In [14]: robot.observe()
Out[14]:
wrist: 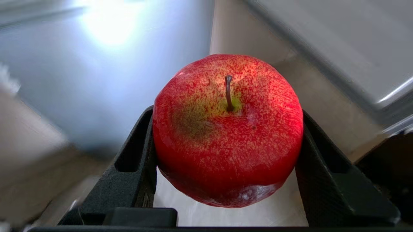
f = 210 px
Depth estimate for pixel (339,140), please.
About 118.6 centimeters from the camera.
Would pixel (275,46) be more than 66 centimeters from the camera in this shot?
yes
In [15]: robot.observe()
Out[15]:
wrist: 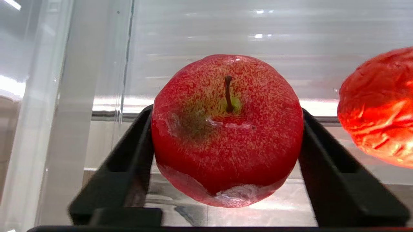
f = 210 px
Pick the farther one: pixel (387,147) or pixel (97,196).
Pixel (387,147) is further away.
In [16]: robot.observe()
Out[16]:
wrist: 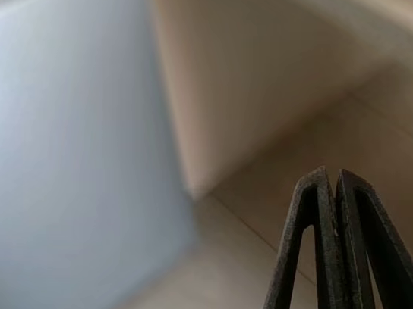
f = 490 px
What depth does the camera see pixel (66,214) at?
Maybe 89.5 centimeters.
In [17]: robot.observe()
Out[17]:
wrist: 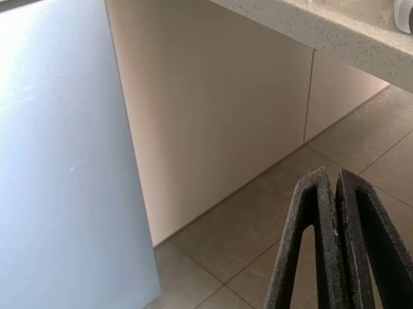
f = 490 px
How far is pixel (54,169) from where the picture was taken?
That's 83.6 centimeters.
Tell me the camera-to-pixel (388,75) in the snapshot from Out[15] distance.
11.1 centimeters or so.
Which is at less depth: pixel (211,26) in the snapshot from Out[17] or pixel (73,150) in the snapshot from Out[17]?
I'd say pixel (73,150) in the snapshot from Out[17].
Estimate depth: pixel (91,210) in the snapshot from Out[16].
Around 93.1 centimeters.
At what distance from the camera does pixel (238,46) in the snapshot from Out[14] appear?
Roughly 98.7 centimeters.
